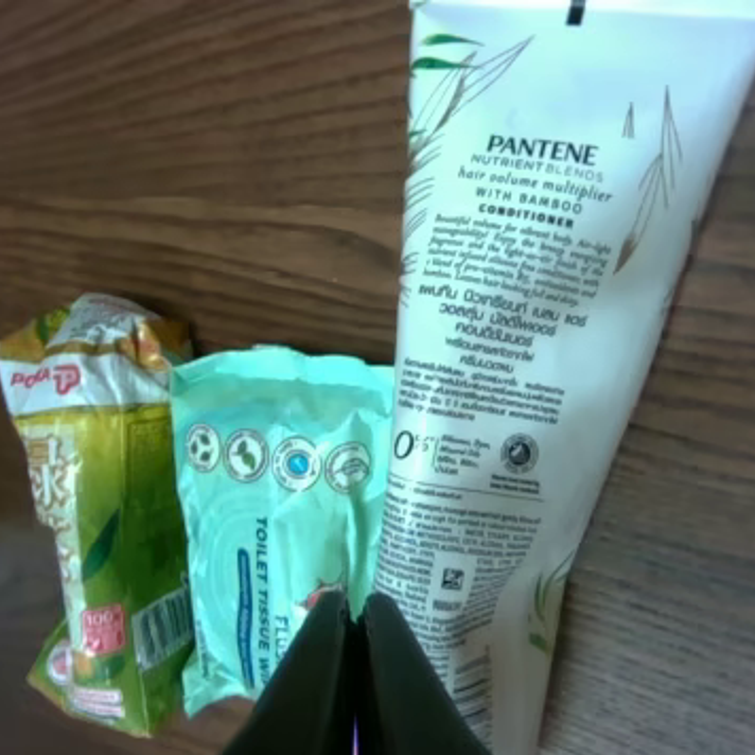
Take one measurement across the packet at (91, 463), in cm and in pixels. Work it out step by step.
Actual size: about 13.9 cm
Edge pixels: (89, 295), (95, 719)
Size in the image = sqrt((95 - 89)^2 + (719 - 295)^2) = 424 px
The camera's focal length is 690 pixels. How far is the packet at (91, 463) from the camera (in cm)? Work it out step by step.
Depth = focal length * actual size / size in the image = 690 * 13.9 / 424 = 22.6 cm
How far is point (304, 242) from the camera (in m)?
0.206
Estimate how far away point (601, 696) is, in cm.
18.2
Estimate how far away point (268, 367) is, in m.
0.191
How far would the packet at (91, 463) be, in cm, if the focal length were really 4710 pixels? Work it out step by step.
Depth = focal length * actual size / size in the image = 4710 * 13.9 / 424 = 154.4 cm
